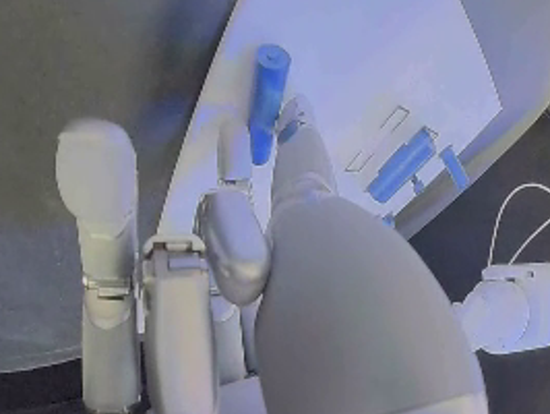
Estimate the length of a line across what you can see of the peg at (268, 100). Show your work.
Real span ≈ 5.0 cm
Opposite edges: (262, 165), (274, 43)
Apparent span = √((274 - 262)² + (165 - 43)²) = 123 px
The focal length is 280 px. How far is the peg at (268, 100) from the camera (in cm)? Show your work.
Depth = focal length × real span / apparent span = 280 × 5.0 / 123 = 11.4 cm
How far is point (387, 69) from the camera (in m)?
0.148
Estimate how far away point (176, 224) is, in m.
0.170
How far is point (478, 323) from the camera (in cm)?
32.7
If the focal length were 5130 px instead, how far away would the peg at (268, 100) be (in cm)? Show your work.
Depth = focal length × real span / apparent span = 5130 × 5.0 / 123 = 208.5 cm
